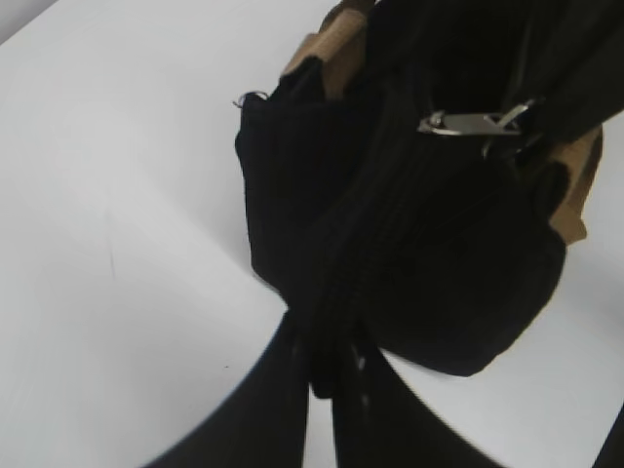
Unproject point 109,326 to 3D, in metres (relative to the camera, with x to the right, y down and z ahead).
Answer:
(-0.135, 0.072, 0.321)

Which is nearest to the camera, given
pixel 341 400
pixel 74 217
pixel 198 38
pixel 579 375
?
pixel 341 400

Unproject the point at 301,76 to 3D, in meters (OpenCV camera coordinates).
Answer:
(-0.004, -0.051, 0.174)

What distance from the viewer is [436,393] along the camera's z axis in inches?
11.53

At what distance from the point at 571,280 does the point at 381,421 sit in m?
0.29

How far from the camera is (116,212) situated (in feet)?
1.17

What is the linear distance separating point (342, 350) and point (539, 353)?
249mm

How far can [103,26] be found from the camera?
1.442 ft

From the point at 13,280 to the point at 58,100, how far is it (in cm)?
15.7

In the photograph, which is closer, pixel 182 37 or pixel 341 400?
pixel 341 400

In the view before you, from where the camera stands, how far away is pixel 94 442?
11.48 inches

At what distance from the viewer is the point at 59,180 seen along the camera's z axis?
373 millimetres

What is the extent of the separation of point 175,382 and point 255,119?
7.97 inches

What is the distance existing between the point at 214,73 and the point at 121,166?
0.11 metres

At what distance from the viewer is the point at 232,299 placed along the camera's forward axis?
0.32m

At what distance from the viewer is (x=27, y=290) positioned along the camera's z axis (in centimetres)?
33.7

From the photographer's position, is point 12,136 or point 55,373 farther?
point 12,136

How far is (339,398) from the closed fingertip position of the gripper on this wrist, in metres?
0.03

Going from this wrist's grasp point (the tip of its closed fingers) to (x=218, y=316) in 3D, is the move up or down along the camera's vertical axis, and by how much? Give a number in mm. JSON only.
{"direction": "down", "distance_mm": 34}

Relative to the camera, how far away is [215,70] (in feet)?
1.34

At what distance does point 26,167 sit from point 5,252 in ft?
0.23

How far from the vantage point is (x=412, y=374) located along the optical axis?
0.980 ft

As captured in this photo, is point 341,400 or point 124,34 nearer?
point 341,400

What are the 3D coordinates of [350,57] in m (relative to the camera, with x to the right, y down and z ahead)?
(0.015, -0.061, 0.182)

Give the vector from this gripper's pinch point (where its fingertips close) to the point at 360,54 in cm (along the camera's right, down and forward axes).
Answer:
(1.6, -9.5, 6.4)

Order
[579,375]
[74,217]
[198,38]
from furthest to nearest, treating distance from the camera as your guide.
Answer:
[198,38]
[74,217]
[579,375]

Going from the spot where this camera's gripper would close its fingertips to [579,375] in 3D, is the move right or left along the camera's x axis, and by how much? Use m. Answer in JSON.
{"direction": "right", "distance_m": 0.159}
